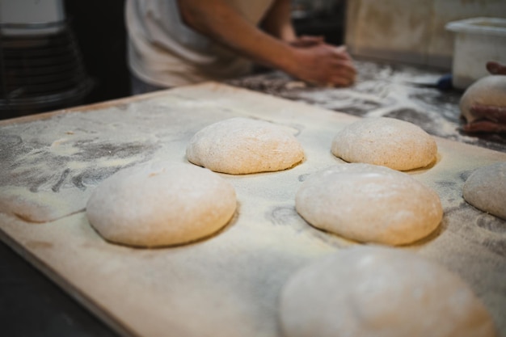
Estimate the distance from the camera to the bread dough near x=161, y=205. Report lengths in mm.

928

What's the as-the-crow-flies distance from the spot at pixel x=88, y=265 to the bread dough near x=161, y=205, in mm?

119

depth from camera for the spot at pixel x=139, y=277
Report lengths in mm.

868

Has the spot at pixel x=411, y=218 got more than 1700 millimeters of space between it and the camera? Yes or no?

no

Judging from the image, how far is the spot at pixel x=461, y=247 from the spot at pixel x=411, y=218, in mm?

73

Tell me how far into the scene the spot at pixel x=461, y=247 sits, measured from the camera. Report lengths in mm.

917

